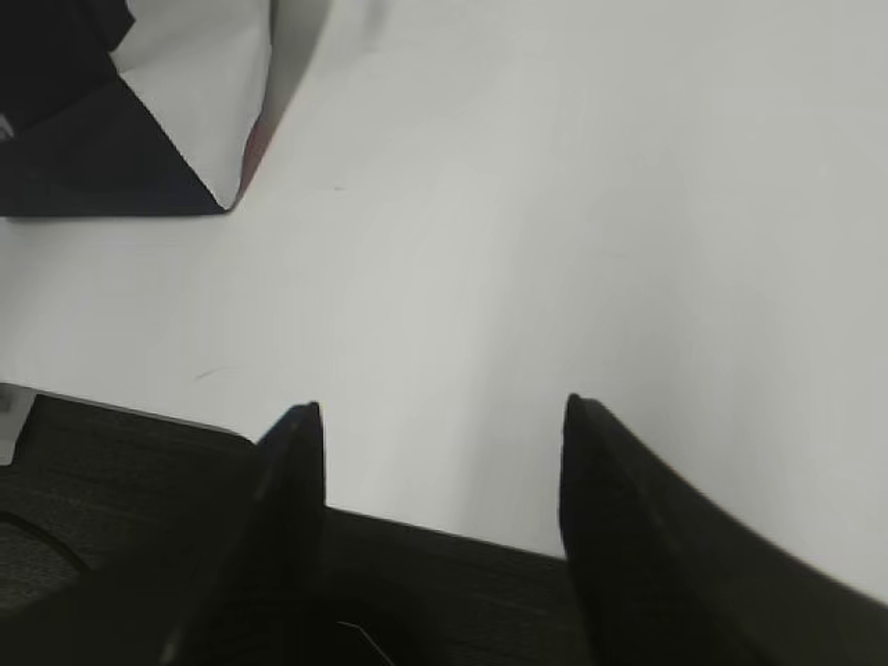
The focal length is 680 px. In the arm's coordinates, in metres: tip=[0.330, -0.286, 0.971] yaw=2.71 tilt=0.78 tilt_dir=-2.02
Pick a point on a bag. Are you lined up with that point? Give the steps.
Bag: pixel (131, 97)
Where the gripper would land, going straight down: (425, 518)
Error right in the picture ~ -0.136 m
Error up in the picture ~ 0.185 m
Picture right, in the arm's axes = (cos(yaw), sin(yaw)) = (cos(2.71), sin(2.71)) = (-0.908, 0.418)
Picture up, in the arm's axes = (-sin(yaw), cos(yaw)) = (-0.418, -0.908)
Move = error right * picture right + error up * picture up = -0.136 * (-0.908, 0.418) + 0.185 * (-0.418, -0.908) = (0.046, -0.225) m
New position = tip + move = (0.330, -0.286) + (0.046, -0.225) = (0.376, -0.511) m
Length of the move = sqrt(0.046**2 + (-0.225)**2) = 0.230 m
Lined up (within 0.02 m)? 0.230 >= 0.02, so no
